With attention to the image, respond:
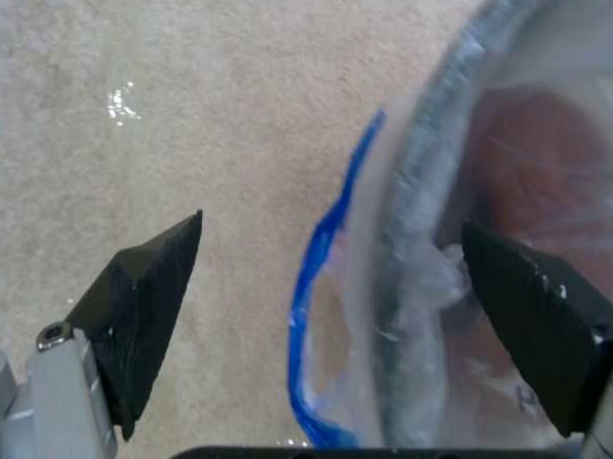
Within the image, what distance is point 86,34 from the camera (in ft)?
1.190

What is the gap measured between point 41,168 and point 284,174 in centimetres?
26.6

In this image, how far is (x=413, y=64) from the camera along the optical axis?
37.9cm

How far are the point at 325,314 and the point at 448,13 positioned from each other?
297 mm

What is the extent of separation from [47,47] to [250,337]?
1.077 feet

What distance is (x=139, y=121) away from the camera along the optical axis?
36.7 cm

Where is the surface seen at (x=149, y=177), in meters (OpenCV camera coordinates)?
(-0.175, -0.044, 0.368)

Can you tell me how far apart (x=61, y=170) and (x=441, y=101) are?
15.69 inches

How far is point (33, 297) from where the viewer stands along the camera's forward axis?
359 millimetres

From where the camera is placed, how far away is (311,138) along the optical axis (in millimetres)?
377

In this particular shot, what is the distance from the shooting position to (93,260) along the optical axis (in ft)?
1.193

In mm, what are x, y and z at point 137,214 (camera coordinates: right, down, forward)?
(-188, -13, 367)

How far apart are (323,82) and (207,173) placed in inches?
6.00

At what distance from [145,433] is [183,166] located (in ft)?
0.751

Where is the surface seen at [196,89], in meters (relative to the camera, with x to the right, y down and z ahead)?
(-0.124, -0.118, 0.371)

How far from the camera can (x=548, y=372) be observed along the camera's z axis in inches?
3.71

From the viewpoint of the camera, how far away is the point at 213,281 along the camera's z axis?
0.373 metres

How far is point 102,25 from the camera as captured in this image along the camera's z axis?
0.364 meters
